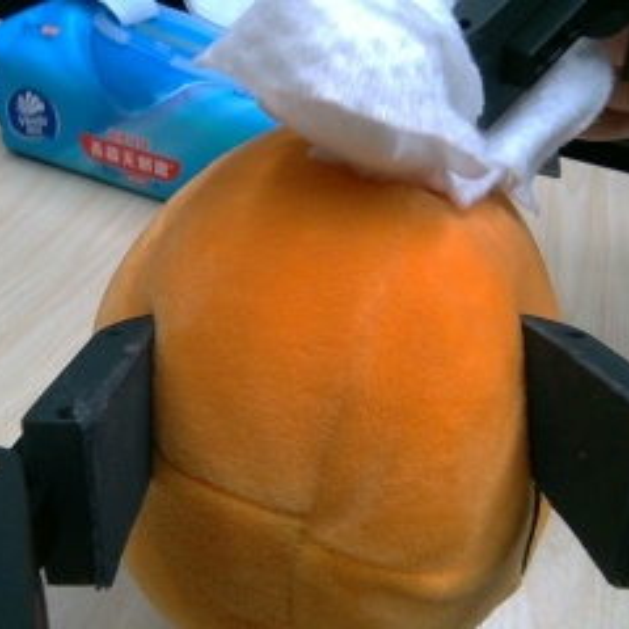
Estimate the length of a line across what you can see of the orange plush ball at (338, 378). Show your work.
Physical size ≈ 5.4 cm
Edges: (155, 378), (522, 378)
Size in the image = 522 − 155 = 367 px
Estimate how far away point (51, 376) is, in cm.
21.7
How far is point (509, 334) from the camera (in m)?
0.08
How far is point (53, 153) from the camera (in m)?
0.31
